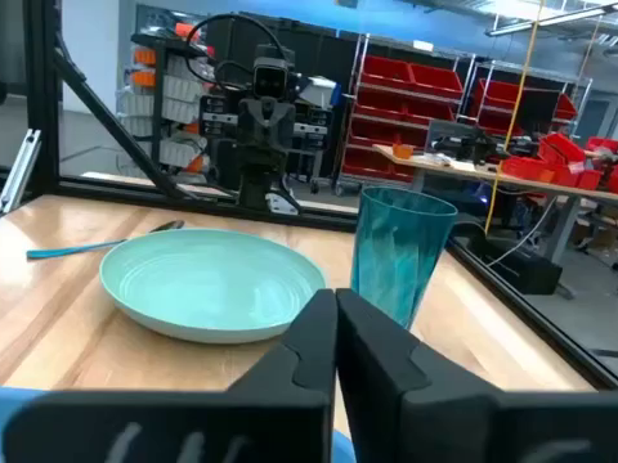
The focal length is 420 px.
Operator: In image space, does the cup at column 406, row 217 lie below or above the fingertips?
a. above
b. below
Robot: a
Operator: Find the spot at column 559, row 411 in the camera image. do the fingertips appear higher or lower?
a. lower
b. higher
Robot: b
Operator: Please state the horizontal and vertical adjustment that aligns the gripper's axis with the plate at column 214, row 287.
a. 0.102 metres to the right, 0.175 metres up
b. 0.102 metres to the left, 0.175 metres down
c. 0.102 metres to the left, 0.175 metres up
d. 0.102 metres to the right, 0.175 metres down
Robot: b
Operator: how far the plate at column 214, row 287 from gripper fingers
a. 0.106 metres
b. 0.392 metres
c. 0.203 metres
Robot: b
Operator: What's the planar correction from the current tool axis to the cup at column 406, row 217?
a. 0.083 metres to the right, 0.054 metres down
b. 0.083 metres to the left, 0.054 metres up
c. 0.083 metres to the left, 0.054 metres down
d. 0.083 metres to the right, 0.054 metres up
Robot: a
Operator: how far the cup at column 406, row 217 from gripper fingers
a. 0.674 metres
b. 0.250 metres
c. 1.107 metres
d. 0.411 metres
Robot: b
